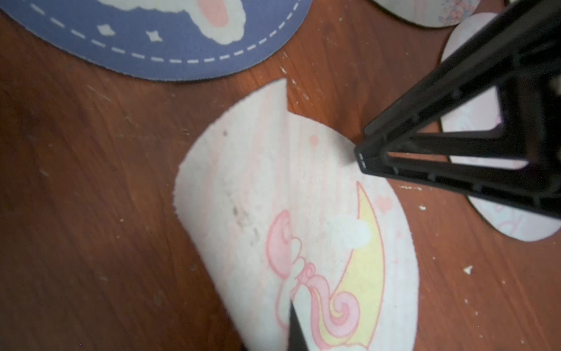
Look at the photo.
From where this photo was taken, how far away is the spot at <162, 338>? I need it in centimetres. approximately 9.0 centimetres
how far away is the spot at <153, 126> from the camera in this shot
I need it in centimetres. approximately 9.7 centimetres
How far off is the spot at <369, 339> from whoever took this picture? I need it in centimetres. approximately 11.9 centimetres
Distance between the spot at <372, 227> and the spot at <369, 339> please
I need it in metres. approximately 0.056 metres
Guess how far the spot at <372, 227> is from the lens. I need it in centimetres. approximately 12.7 centimetres
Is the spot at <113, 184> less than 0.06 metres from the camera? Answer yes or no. no
